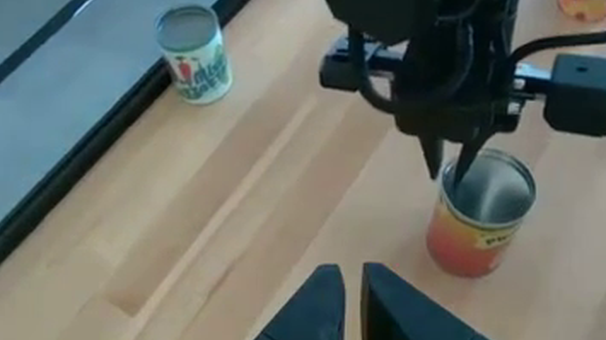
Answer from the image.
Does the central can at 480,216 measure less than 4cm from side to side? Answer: no
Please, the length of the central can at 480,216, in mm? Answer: 109mm
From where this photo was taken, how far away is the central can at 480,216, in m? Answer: 0.399m
